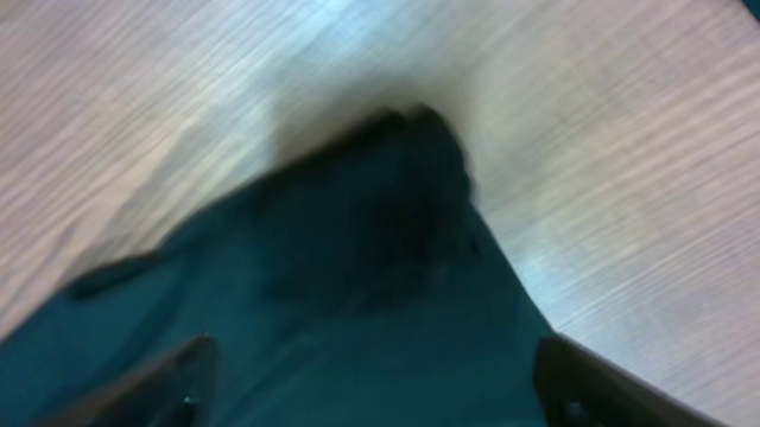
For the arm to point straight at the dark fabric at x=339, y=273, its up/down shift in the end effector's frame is 5cm down.
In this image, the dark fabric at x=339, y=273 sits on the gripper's left.
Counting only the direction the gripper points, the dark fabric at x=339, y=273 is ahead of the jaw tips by 11cm.
